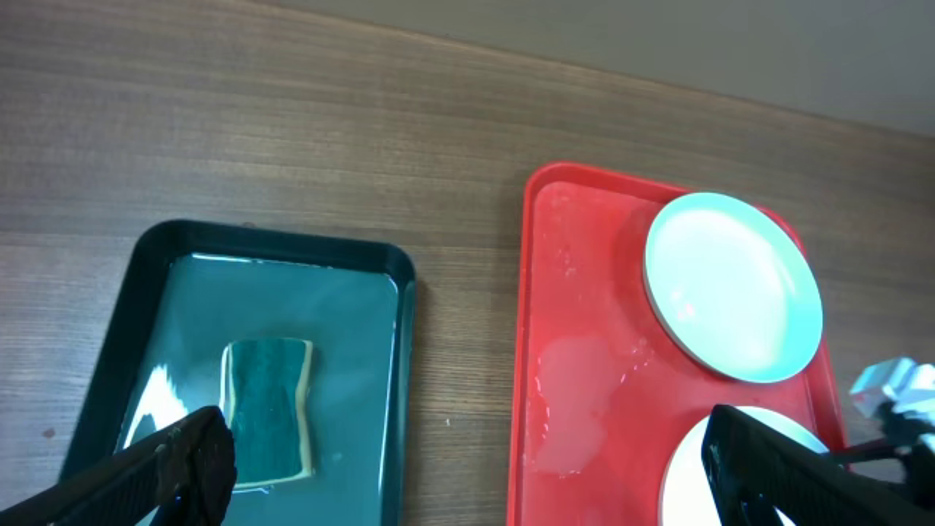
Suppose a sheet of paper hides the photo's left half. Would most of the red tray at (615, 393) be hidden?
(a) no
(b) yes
(a)

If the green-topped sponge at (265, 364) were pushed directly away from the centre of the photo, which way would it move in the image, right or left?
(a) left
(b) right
(a)

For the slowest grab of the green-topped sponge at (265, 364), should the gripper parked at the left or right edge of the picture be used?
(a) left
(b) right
(b)

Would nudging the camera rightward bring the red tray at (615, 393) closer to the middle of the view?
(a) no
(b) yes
(b)

